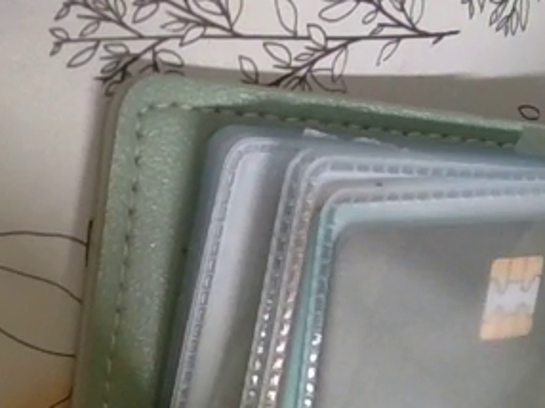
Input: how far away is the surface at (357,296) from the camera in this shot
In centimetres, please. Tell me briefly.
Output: About 9.1cm from the camera.
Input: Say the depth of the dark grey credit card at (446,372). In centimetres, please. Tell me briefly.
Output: 10.0cm from the camera.
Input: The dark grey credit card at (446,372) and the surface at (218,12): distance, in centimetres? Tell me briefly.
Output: 5.4cm or so.
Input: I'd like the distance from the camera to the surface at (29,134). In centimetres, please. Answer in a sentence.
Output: The camera is 7.7cm from the surface at (29,134).
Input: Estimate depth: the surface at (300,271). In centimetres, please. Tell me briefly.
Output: 8.8cm or so.
